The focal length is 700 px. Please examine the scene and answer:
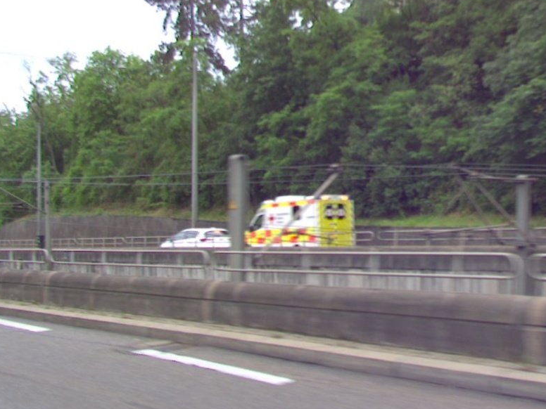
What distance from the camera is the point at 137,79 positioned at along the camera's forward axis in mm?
68005

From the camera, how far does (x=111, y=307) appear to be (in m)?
12.3

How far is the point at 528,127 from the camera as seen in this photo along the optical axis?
24.9 m

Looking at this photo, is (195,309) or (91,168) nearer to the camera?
(195,309)

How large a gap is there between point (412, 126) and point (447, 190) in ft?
21.0

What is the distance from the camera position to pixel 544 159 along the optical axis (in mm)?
26861

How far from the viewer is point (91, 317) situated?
11.8 metres

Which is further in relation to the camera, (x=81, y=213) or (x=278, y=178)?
(x=81, y=213)

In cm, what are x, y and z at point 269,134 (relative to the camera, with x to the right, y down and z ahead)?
(-10, -367, 3868)

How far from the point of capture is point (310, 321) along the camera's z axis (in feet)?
28.0

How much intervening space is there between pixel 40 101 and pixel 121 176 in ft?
94.0

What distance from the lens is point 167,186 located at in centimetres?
4972

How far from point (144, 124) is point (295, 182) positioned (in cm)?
1979

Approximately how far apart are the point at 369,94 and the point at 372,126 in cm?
354

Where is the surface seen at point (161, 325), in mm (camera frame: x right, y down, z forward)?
(-1500, 1647, 10249)

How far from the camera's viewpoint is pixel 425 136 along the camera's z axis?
104 feet

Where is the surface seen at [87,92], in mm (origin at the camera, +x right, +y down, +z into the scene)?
(-15354, -9271, 64773)

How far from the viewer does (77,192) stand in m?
63.6

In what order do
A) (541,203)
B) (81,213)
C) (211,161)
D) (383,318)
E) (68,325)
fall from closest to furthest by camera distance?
(383,318), (68,325), (541,203), (211,161), (81,213)

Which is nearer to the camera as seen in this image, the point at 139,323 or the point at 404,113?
the point at 139,323

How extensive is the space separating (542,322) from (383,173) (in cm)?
2640

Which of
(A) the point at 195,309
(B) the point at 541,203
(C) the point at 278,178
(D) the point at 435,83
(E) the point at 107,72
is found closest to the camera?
(A) the point at 195,309

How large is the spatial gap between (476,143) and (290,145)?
41.8 ft
